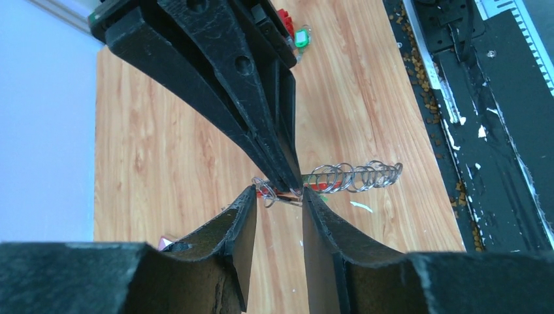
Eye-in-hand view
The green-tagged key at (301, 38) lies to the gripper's right.
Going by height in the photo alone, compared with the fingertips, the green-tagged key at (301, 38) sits higher.
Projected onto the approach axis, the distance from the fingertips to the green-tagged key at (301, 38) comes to 0.387 metres.
